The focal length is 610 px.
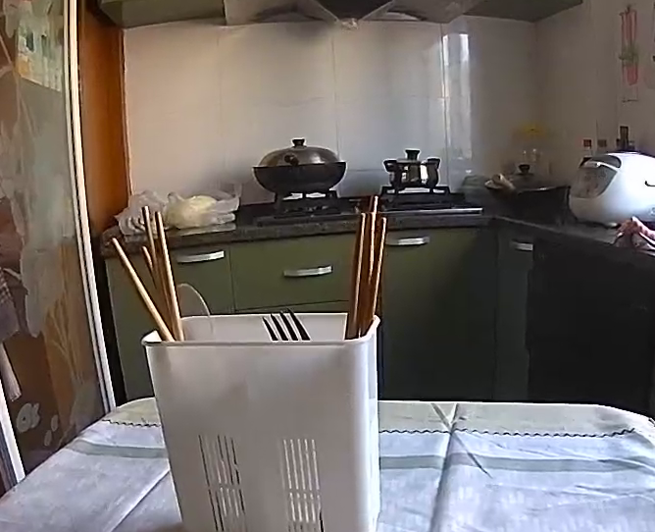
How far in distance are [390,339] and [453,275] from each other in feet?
0.99

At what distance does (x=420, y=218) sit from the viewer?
1966 mm

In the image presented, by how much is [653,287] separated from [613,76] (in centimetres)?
125.4

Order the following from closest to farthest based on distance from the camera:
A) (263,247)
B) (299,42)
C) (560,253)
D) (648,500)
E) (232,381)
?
(232,381), (648,500), (560,253), (263,247), (299,42)

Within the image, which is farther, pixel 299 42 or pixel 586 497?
pixel 299 42

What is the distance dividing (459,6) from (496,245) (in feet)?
3.18

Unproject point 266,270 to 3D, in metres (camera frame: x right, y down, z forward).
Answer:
(-0.195, 0.012, 1.935)

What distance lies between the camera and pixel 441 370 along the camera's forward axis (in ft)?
6.79

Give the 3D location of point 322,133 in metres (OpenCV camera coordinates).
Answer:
(-0.024, -0.541, 2.431)

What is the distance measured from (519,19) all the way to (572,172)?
76.2 cm

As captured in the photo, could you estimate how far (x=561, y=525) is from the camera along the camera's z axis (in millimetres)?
392

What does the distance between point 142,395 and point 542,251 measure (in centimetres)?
136.0

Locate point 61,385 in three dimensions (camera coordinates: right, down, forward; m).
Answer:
(-0.678, 0.277, 1.408)

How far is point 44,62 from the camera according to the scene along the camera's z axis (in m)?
1.45

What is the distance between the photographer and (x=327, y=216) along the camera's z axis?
2.00m

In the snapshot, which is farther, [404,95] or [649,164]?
[404,95]

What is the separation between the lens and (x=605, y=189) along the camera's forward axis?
1.58m

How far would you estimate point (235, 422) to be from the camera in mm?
364

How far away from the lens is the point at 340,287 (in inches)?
77.78

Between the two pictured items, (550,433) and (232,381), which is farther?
(550,433)

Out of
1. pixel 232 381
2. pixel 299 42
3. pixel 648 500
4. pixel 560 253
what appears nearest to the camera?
pixel 232 381

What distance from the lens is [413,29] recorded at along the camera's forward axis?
7.957 ft

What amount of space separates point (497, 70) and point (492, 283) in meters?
1.05
